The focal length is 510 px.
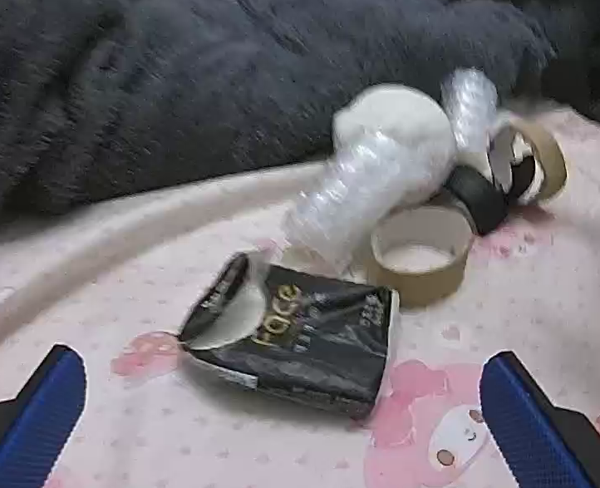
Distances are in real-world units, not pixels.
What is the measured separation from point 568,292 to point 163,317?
0.188m

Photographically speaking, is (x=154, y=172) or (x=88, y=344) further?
(x=154, y=172)

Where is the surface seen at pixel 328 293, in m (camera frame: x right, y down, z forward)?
(0.011, 0.019, 0.197)

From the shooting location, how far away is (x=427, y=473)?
157mm

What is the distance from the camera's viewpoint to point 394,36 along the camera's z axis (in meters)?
0.301

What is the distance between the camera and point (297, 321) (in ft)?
0.606

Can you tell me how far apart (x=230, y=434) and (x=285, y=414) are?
20 millimetres

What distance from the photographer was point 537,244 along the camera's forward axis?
25.5 cm

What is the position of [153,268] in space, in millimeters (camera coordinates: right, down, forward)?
(-66, 11, 225)

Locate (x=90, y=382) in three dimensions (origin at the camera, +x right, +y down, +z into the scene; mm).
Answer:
(-79, 53, 179)

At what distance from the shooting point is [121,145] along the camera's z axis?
234 millimetres

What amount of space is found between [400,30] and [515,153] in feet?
0.352

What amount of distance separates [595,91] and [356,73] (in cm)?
16.3

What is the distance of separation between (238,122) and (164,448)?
0.171 m

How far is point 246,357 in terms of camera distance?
17.1 cm

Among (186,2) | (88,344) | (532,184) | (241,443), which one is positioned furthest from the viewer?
(186,2)

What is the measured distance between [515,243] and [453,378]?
10.3 centimetres

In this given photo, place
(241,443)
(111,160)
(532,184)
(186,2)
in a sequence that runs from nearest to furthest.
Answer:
(241,443) < (111,160) < (532,184) < (186,2)

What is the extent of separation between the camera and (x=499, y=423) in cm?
10.6

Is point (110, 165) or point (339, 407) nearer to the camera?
point (339, 407)

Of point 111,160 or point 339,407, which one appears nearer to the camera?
point 339,407

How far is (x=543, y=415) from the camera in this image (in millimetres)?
90

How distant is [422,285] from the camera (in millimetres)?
214
